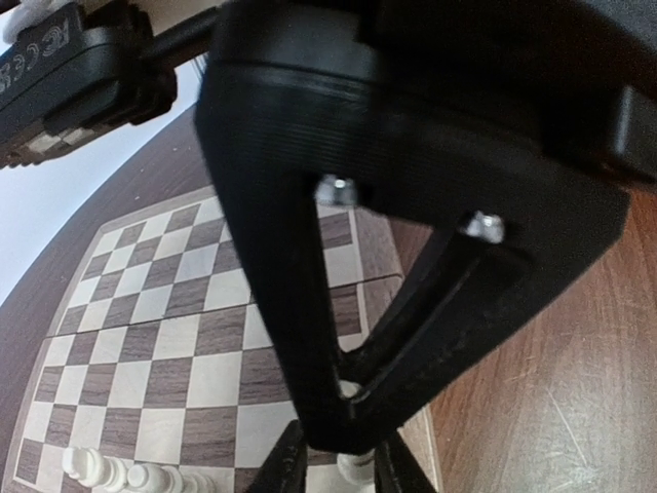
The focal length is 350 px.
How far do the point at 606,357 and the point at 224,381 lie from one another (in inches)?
7.66

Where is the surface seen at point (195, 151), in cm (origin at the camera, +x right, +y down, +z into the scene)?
(-19.2, -14.2, 42.5)

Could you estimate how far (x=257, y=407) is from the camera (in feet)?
0.473

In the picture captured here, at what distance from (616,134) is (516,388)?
0.487 feet

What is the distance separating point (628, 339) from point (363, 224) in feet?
0.555

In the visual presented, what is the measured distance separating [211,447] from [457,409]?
0.376ft

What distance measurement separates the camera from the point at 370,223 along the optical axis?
0.207m

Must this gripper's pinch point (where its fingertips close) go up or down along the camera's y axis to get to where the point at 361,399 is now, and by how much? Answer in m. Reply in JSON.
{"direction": "up", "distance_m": 0.022}

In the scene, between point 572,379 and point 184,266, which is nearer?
point 572,379

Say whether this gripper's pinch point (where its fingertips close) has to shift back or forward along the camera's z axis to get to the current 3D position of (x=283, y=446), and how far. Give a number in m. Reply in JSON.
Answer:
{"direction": "back", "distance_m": 0.017}

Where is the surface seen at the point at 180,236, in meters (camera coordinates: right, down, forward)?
(-0.122, -0.016, 0.250)

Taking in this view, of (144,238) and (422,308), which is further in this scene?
(144,238)

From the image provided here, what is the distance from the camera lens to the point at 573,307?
0.160 meters

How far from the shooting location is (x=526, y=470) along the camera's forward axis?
0.381 ft

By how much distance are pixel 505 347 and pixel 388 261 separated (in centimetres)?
7.7

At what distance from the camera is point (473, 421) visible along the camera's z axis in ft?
0.456

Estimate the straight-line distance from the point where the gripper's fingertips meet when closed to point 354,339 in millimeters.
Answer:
65

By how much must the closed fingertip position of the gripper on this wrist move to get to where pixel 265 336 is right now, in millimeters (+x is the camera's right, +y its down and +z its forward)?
(-38, -13, 76)

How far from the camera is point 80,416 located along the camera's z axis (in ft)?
0.517

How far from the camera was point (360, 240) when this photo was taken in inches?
7.81

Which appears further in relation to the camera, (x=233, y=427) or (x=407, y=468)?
(x=233, y=427)

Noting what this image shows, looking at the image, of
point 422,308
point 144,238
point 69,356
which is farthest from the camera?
point 144,238

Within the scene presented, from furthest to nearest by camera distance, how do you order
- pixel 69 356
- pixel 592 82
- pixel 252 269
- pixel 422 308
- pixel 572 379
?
1. pixel 69 356
2. pixel 572 379
3. pixel 422 308
4. pixel 252 269
5. pixel 592 82

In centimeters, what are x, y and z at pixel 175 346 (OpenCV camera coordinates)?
(-9.3, 5.1, 17.8)

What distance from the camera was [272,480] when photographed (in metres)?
0.063

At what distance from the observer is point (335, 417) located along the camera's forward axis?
2.71 inches
